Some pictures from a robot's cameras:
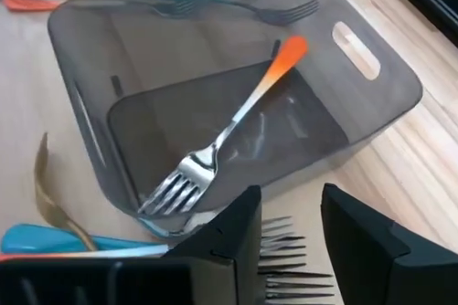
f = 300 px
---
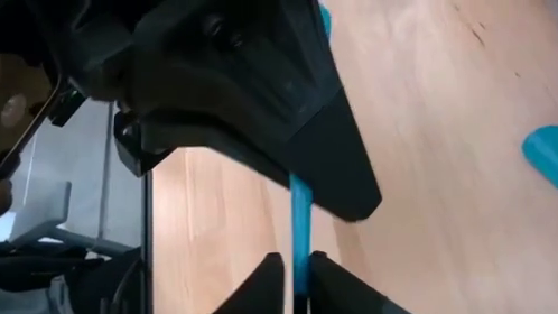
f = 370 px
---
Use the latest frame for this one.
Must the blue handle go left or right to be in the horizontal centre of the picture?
Left.

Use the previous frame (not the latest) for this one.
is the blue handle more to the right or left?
Left.

